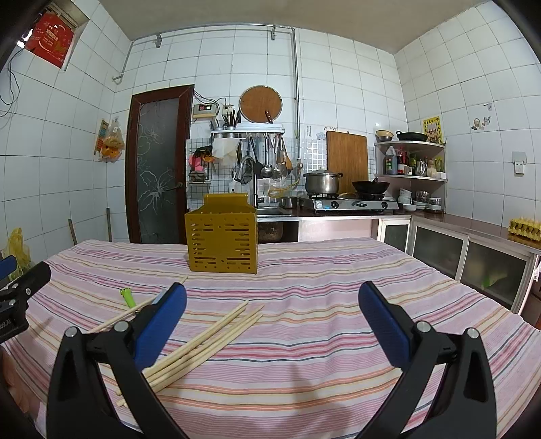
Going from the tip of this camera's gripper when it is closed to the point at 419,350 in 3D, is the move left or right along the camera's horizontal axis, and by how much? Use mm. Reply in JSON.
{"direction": "right", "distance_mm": 49}

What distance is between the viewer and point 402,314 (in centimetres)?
6.9

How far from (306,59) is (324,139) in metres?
0.889

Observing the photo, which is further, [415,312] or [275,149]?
[275,149]

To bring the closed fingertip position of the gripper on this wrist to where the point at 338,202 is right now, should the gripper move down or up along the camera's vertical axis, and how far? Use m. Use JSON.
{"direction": "up", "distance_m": 0.163}

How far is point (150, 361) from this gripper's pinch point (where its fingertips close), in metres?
0.088

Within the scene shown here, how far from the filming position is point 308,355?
196mm

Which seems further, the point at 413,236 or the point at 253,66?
the point at 253,66

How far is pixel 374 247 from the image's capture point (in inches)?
21.57

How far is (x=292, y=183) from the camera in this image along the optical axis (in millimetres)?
1728

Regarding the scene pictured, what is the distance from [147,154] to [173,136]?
294mm

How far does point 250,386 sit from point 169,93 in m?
2.088

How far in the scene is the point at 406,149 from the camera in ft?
5.483

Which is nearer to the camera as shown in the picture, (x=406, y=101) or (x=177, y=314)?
(x=177, y=314)

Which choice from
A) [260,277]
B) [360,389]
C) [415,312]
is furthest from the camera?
[260,277]

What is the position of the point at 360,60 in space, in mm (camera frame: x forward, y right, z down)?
(1644, 992, -1794)

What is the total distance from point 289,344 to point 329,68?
7.459ft

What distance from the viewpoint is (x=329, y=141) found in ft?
5.671

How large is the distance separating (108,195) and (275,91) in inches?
72.82

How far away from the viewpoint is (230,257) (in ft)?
1.421

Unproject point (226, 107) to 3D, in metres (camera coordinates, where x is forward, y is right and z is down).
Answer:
(1.552, -0.384, -0.967)

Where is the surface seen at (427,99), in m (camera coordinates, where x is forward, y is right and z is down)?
(1.416, 1.632, -1.280)

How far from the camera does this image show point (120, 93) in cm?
137.2

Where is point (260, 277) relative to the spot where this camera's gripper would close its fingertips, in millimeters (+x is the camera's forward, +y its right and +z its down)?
(285, -24, 76)

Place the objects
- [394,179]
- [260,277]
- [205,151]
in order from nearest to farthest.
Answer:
[260,277] → [205,151] → [394,179]

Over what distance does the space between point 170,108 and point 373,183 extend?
1828mm

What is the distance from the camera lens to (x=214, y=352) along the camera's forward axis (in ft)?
0.650
